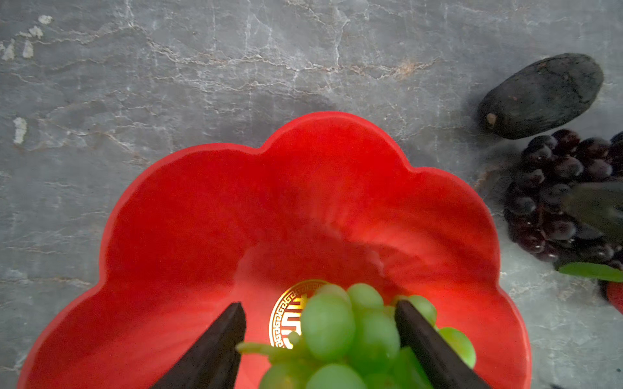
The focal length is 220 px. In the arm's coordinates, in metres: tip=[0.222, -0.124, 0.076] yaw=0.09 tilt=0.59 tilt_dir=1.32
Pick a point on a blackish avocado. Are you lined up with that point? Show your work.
Blackish avocado: at (543, 96)
Spot straight below the gripper: (291, 275)
Offset right in the image ~ 0.175 m
Offset up in the image ~ 0.121 m
Image right, in the arm's axes = (cos(yaw), sin(yaw)) = (cos(0.09), sin(0.09)) = (0.996, 0.090)
Image up, in the arm's axes = (-sin(yaw), cos(yaw)) = (-0.090, 0.996)
Move = offset right * image right + offset up * image up = 0.175 * (0.996, 0.090) + 0.121 * (-0.090, 0.996) = (0.163, 0.136) m
Target = tip + move = (0.222, -0.124) + (0.163, 0.136) = (0.385, 0.012) m
Length of the move = sqrt(0.163**2 + 0.136**2) = 0.212 m
Lined up (within 0.02 m)? 0.212 >= 0.02, so no
